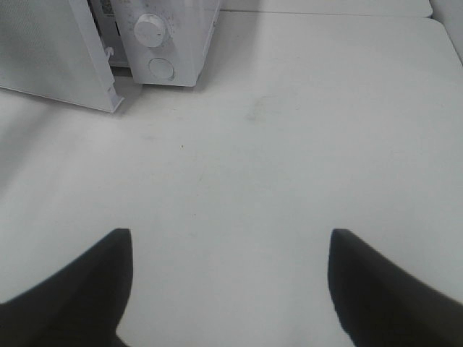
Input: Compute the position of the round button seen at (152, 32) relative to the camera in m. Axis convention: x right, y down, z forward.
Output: (-0.096, -0.154, 0.441)
